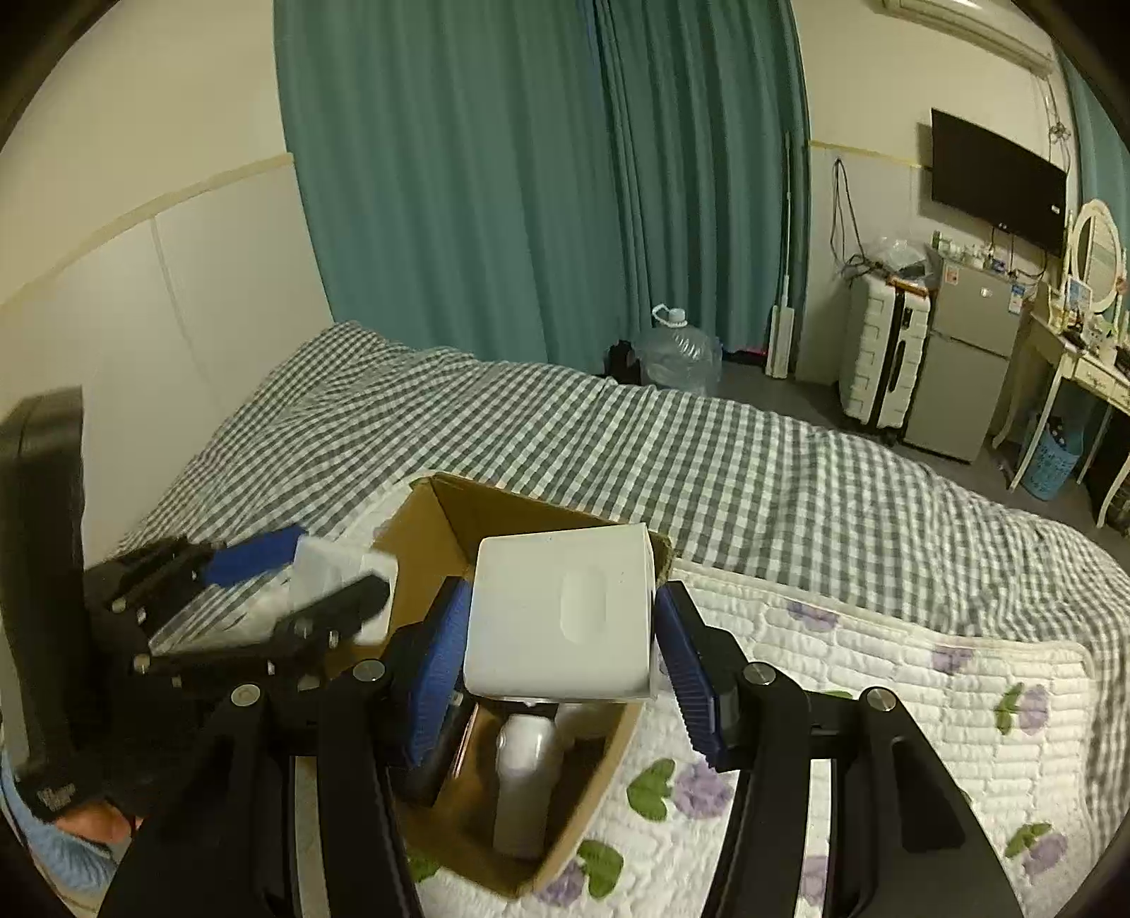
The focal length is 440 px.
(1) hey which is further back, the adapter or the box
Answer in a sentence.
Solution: In terms of distance to the camera, between the adapter and the box the larger belongs to the box.
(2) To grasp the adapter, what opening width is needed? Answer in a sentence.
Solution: The physical width of the adapter comes out to 0.045 m.
